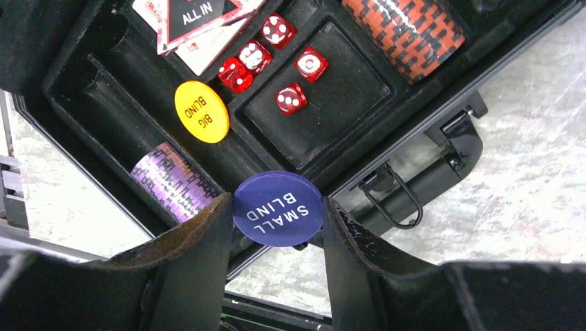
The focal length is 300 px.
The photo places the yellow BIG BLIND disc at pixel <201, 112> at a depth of 21.9 cm.
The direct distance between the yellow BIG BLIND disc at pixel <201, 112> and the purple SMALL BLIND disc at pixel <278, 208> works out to 11.1 cm.
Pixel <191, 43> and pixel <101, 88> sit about 10.0 cm from each other.
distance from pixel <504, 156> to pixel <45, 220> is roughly 43.5 cm
